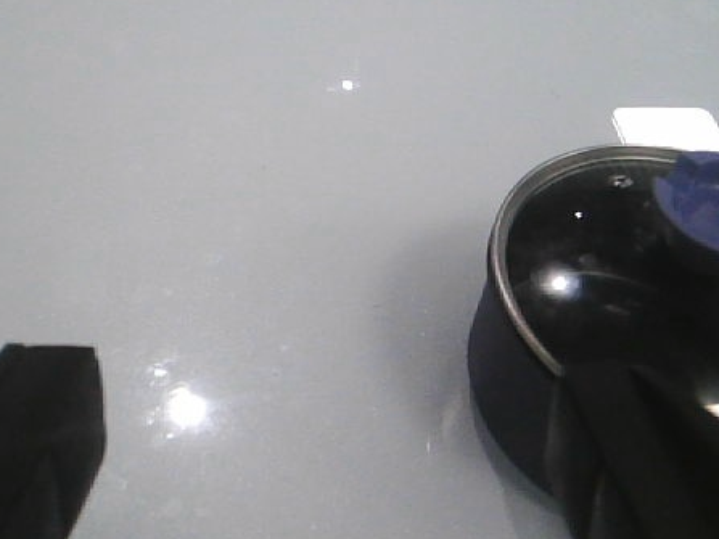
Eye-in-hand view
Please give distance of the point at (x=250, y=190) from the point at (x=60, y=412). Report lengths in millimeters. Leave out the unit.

410

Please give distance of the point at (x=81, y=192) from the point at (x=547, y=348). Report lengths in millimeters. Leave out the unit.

304

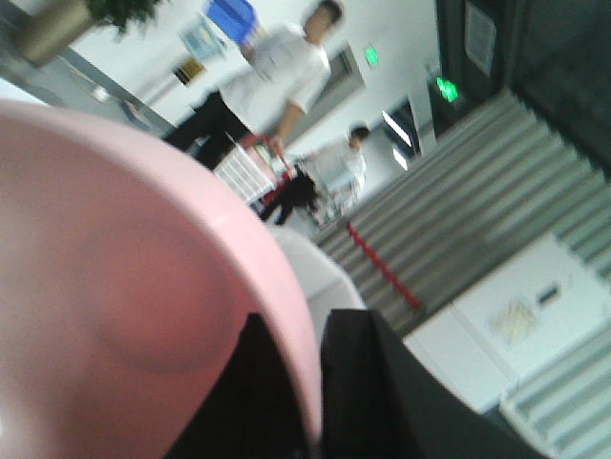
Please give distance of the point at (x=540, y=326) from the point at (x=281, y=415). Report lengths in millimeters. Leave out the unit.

3260

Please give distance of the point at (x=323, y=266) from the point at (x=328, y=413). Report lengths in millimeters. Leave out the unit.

989

